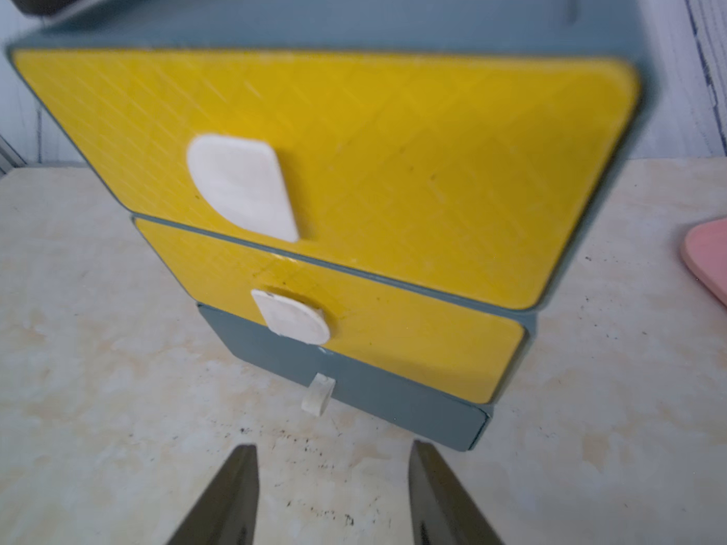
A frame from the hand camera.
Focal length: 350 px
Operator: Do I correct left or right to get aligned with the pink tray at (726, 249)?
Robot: To grasp the pink tray, the jaws have to slide right.
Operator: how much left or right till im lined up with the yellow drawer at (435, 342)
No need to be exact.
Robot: Taken left-right from the claw, the yellow drawer at (435, 342) is located 4 cm to the right.
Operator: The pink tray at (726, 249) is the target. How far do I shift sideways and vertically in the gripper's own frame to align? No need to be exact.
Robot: The in-plane displacement from the gripper axis to the pink tray at (726, 249) amounts to 30 cm to the right and 4 cm down.
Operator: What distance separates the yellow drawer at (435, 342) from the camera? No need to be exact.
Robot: From where the picture was taken, the yellow drawer at (435, 342) is about 14 cm away.
